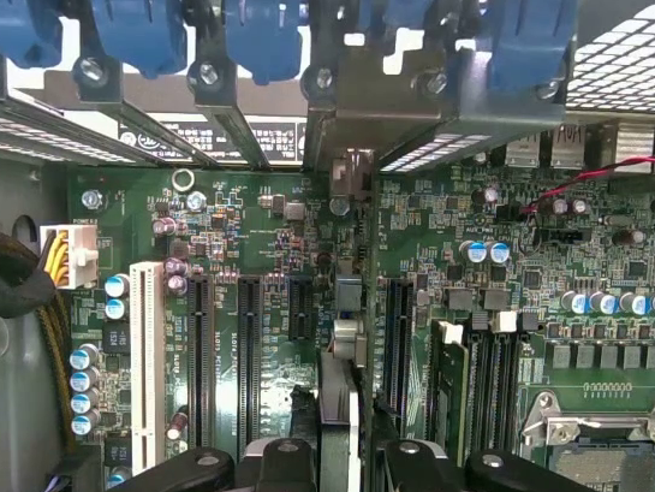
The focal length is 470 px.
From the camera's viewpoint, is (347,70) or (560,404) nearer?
(347,70)

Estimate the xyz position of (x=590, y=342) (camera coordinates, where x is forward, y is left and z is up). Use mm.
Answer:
(204, -114, -42)

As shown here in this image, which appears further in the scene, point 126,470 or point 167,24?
point 126,470

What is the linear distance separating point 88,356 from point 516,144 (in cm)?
18.7

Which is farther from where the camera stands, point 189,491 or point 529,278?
point 529,278

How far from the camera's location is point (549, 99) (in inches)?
3.44

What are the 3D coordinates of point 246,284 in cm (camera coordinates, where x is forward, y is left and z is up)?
(19.3, 3.3, -1.6)

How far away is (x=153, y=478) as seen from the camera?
0.09 m

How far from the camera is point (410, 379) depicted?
20.0 cm

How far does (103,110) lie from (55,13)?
0.063 ft

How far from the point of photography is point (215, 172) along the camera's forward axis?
0.19 m

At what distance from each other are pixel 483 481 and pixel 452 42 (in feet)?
0.28

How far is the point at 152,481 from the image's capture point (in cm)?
8.8

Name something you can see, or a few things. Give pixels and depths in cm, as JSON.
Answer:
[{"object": "gpu", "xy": [340, 439], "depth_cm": 13.1}, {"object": "green motherboard", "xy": [271, 227], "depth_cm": 19.4}]

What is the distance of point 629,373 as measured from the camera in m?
0.21

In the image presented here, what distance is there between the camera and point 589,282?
8.02 inches

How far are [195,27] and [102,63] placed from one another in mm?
18

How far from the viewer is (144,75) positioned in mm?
79
